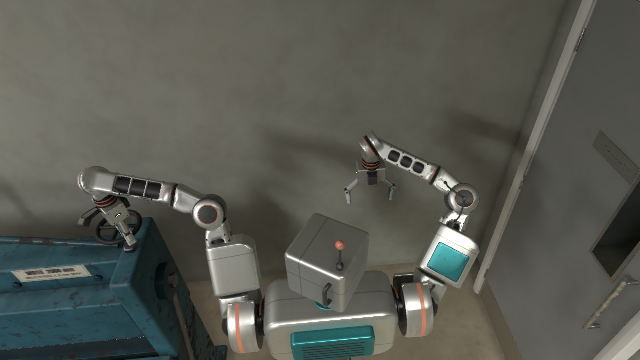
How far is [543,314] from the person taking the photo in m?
1.921

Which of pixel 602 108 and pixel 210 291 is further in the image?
pixel 210 291

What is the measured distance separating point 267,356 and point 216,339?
365mm

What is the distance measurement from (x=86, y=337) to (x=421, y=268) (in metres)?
1.342

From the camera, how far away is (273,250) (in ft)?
8.925

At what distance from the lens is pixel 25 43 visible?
1.666m

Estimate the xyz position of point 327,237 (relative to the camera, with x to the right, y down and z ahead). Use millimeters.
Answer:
(20, 150, 1030)

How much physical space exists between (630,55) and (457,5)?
2.223 ft

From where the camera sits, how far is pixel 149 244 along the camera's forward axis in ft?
4.927

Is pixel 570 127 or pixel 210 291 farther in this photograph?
pixel 210 291

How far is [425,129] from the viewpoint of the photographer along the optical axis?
2.117m

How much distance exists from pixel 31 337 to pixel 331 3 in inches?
70.77

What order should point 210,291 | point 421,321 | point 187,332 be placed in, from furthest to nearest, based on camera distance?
point 210,291 → point 187,332 → point 421,321

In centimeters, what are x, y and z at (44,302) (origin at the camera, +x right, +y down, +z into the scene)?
(-101.5, 45.1, 145.2)

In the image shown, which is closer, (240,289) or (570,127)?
(240,289)

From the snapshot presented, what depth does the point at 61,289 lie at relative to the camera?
1490 millimetres

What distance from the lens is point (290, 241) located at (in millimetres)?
2668

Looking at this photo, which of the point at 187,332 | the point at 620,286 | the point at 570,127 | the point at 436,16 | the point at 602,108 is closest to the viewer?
the point at 620,286

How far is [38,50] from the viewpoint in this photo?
1.690 meters

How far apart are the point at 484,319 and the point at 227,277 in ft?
6.660

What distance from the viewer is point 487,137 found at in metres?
2.184

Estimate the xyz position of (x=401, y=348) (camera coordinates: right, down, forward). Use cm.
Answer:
(50.9, 105.3, 246.1)

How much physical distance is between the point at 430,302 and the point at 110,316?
116.8 cm
